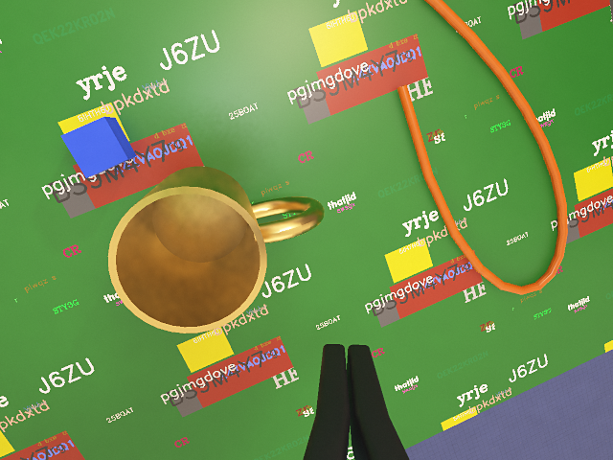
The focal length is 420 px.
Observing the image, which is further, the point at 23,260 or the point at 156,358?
the point at 156,358

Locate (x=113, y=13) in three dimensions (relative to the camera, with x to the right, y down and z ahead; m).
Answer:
(-0.109, -0.122, 0.238)

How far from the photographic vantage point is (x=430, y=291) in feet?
1.048

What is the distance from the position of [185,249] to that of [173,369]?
8.9 cm

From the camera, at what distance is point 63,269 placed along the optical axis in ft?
0.868

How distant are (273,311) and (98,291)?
0.380 feet

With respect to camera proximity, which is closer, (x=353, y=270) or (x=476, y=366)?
(x=353, y=270)

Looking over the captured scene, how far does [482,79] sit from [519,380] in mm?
249

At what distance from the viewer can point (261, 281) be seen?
0.616 ft

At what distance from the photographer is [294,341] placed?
12.09 inches

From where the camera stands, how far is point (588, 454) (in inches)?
55.61

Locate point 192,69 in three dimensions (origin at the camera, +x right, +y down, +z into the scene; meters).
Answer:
(-0.068, -0.096, 0.252)

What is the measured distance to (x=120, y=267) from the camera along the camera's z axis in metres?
0.180

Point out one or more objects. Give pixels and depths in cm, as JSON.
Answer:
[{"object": "mug", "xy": [199, 249], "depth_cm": 27.4}, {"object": "cube", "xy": [99, 146], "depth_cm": 22.9}]

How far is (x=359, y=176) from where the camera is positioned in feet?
0.944

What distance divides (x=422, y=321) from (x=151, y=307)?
0.212 m

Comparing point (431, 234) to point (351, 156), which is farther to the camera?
point (431, 234)

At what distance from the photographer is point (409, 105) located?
27.6 cm
